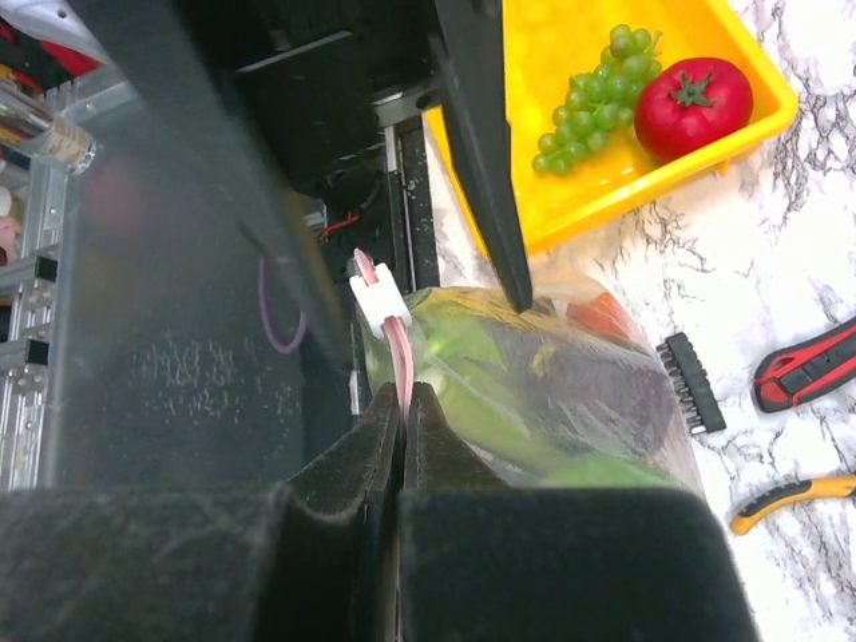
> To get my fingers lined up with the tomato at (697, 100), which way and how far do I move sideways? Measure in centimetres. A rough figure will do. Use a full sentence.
To be in line with the tomato at (697, 100), the fingertips should slide 20 cm right.
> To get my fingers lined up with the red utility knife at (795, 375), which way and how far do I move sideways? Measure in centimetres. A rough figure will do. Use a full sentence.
To be in line with the red utility knife at (795, 375), the fingertips should slide 26 cm right.
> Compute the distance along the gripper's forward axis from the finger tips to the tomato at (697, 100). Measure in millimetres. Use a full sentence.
Counting only the direction the gripper points, the tomato at (697, 100) is ahead of the jaw tips by 288 mm.
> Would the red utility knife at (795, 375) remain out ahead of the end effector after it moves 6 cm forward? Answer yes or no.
yes
